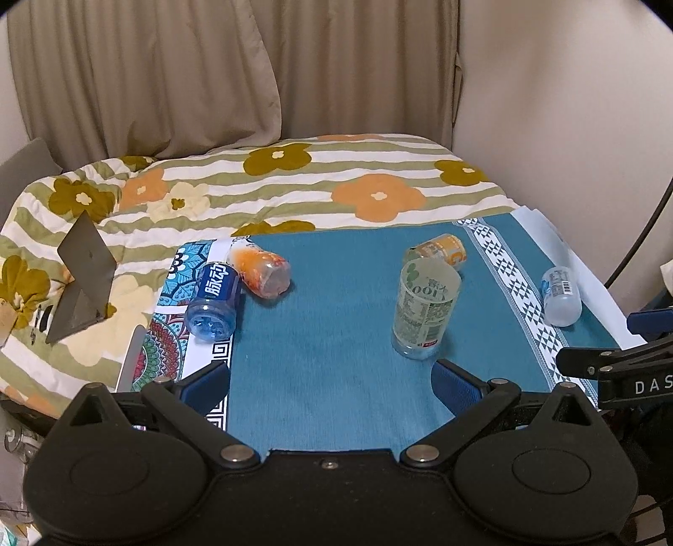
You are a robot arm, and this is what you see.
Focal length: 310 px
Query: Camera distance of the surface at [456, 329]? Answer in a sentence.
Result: The surface at [456, 329] has a depth from the camera of 38.1 cm.
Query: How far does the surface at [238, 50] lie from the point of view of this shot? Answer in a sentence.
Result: The distance between the lens and the surface at [238, 50] is 96.3 cm.
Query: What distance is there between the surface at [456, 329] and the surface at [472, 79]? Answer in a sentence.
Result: Measured point to point, the surface at [456, 329] and the surface at [472, 79] are 129.9 cm apart.
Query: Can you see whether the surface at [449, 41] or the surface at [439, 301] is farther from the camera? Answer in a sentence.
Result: Checking the surface at [449, 41] against the surface at [439, 301], the farther from the camera turns out to be the surface at [449, 41].
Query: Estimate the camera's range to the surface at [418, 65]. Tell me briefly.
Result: The depth at the surface at [418, 65] is 118.4 cm.
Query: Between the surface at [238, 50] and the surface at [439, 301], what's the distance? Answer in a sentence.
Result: From the surface at [238, 50] to the surface at [439, 301] it is 130.1 cm.
